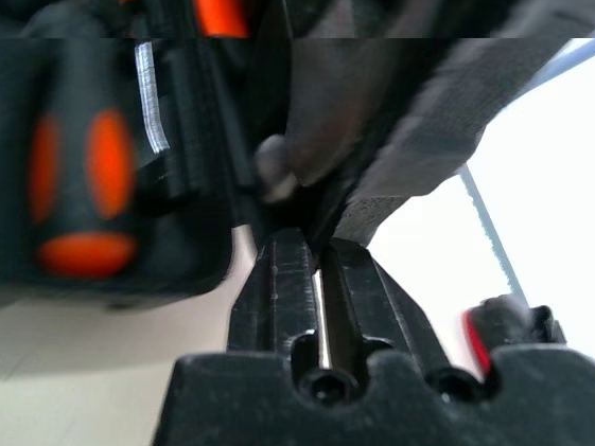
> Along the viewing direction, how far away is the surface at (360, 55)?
9.5 cm.
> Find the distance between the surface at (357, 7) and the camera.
9.5 cm.
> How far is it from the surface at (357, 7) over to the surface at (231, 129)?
7.0 cm.
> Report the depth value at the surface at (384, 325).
7.1 cm.
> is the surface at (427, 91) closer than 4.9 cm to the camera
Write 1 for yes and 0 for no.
0
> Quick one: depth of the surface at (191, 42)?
16.2 cm.
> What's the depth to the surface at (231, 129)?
15.3 cm.
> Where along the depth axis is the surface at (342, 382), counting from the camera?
6.2 cm.
